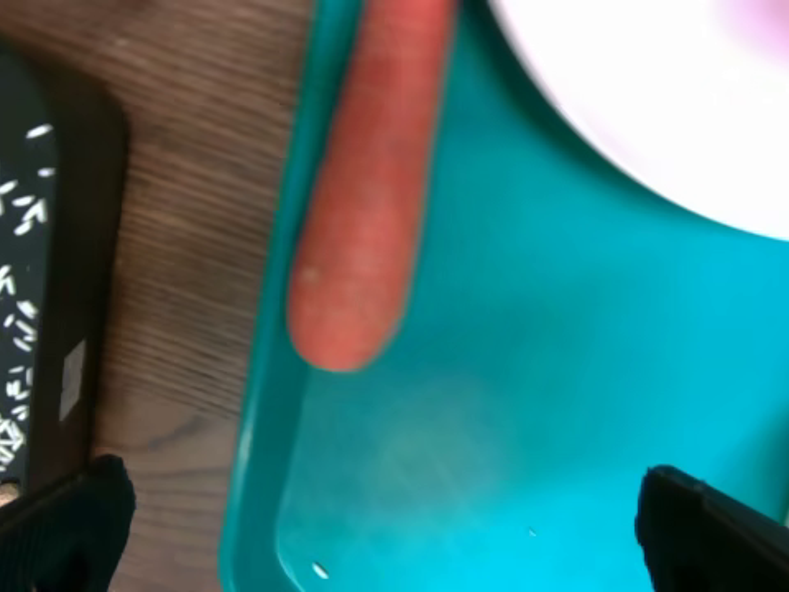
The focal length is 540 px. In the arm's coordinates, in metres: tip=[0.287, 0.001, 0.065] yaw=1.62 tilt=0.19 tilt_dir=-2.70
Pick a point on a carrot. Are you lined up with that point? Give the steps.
Carrot: pixel (360, 235)
Where the gripper would land: (401, 344)
Gap right in the image: about -0.008 m
Gap up in the image: about 0.037 m
Image right, in the arm's axes = (cos(yaw), sin(yaw)) = (cos(1.62), sin(1.62)) = (-0.049, 0.999)
Image up, in the arm's axes = (-sin(yaw), cos(yaw)) = (-0.999, -0.049)
Move = gap right * image right + gap up * image up = -0.008 * (-0.049, 0.999) + 0.037 * (-0.999, -0.049) = (-0.037, -0.010) m
New position = tip + move = (0.287, 0.001) + (-0.037, -0.010) = (0.250, -0.009) m
Distance to move = sqrt((-0.037)^2 + (-0.010)^2) = 0.038 m
Lined up (within 0.02 m)? 0.038 >= 0.02, so no
